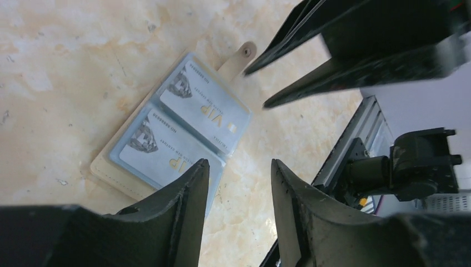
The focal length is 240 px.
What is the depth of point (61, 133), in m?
0.165
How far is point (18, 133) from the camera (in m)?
0.150
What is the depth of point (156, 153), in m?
0.195
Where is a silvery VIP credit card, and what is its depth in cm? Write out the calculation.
Position in the image: (200, 101)
Edge pixels: (170, 75), (242, 135)
Size in pixels = √((242 − 170)² + (135 − 75)²) = 94 px
Physical size ≈ 9.4 cm
Distance = focal length × physical size ÷ size in pixels = 240 × 9.4 ÷ 94 = 24.0 cm
